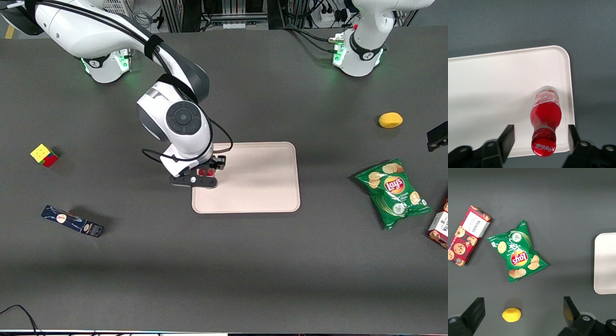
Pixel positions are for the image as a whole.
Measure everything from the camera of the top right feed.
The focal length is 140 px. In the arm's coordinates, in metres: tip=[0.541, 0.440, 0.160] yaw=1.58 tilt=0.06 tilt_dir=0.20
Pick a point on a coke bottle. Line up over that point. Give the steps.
Coke bottle: pixel (546, 117)
Spot straight below the gripper: (541, 115)
Error right in the picture ~ 0.008 m
Error up in the picture ~ -0.003 m
Picture right, in the arm's axes = (cos(yaw), sin(yaw)) = (cos(1.58), sin(1.58)) = (-0.009, 1.000)
Picture up, in the arm's axes = (-sin(yaw), cos(yaw)) = (-1.000, -0.009)
Move = error right * picture right + error up * picture up = 0.008 * (-0.009, 1.000) + (-0.003) * (-1.000, -0.009) = (0.003, 0.008) m
New position = tip + move = (0.541, 0.440) + (0.003, 0.008) = (0.544, 0.448) m
Distance to move = sqrt(0.003**2 + 0.008**2) = 0.009 m
Lined up already (within 0.02 m)? 0.009 < 0.02, so yes
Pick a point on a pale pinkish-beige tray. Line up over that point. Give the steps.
Pale pinkish-beige tray: pixel (487, 87)
Spot straight below the gripper: (541, 115)
Error right in the picture ~ -0.133 m
Error up in the picture ~ 0.016 m
Picture right, in the arm's axes = (cos(yaw), sin(yaw)) = (cos(1.58), sin(1.58)) = (-0.009, 1.000)
Picture up, in the arm's axes = (-sin(yaw), cos(yaw)) = (-1.000, -0.009)
Move = error right * picture right + error up * picture up = -0.133 * (-0.009, 1.000) + 0.016 * (-1.000, -0.009) = (-0.015, -0.133) m
New position = tip + move = (0.541, 0.440) + (-0.015, -0.133) = (0.526, 0.307) m
Distance to move = sqrt((-0.015)**2 + (-0.133)**2) = 0.134 m
Lined up already (within 0.02 m)? 0.134 >= 0.02, so no
